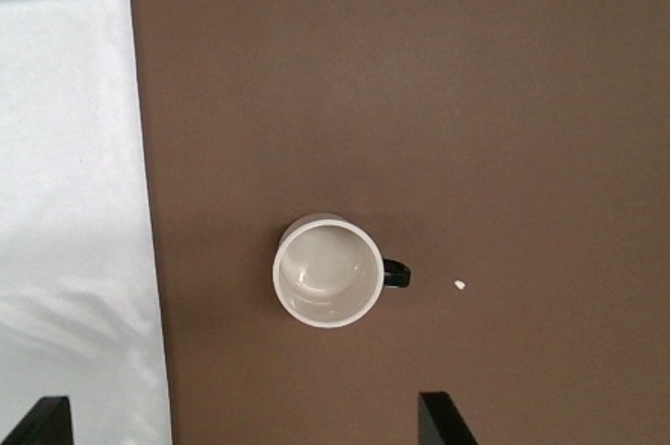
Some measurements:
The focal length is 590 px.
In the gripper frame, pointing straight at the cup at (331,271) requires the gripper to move down.
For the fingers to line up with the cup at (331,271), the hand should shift 6.0 centimeters right.
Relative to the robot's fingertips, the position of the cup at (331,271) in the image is higher.
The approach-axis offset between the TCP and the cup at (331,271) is 41.9 centimeters.
